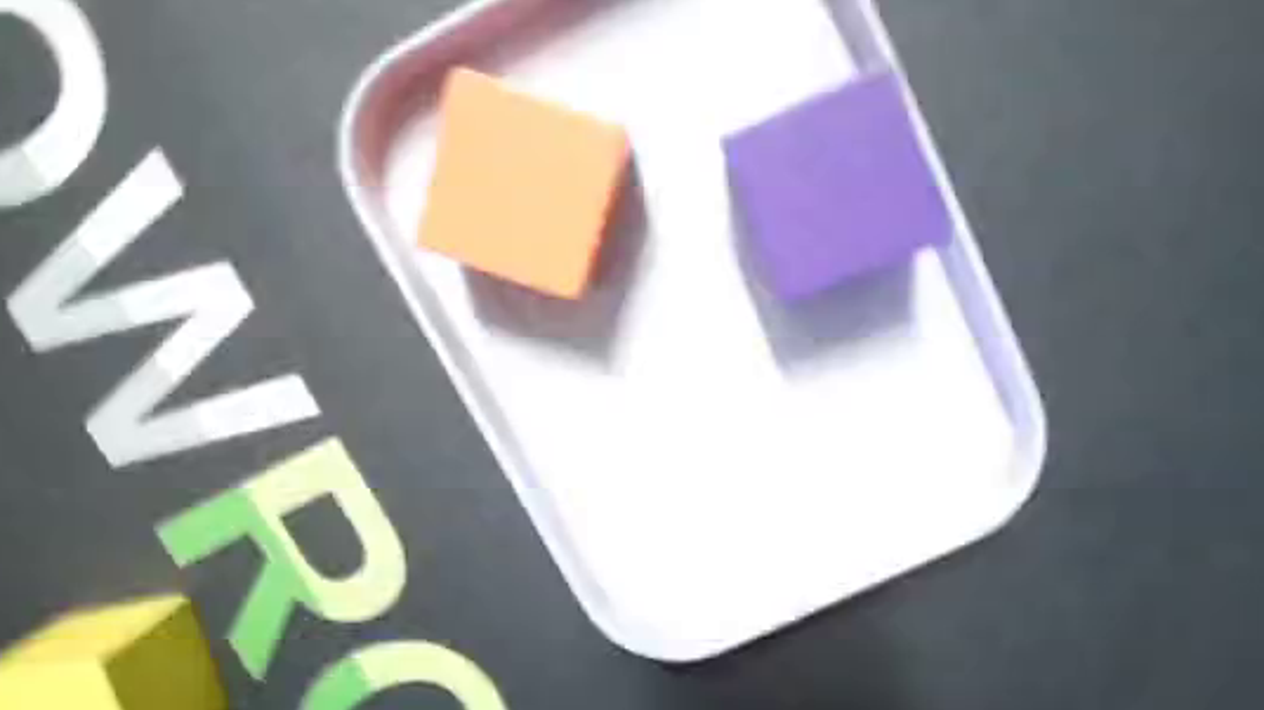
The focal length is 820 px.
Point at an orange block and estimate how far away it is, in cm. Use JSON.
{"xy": [524, 185], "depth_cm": 10.7}
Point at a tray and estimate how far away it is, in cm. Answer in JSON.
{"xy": [758, 470], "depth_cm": 14.0}
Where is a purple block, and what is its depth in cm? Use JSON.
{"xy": [840, 185], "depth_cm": 10.4}
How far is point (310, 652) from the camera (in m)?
0.15
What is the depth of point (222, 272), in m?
0.13
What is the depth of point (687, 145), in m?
0.13
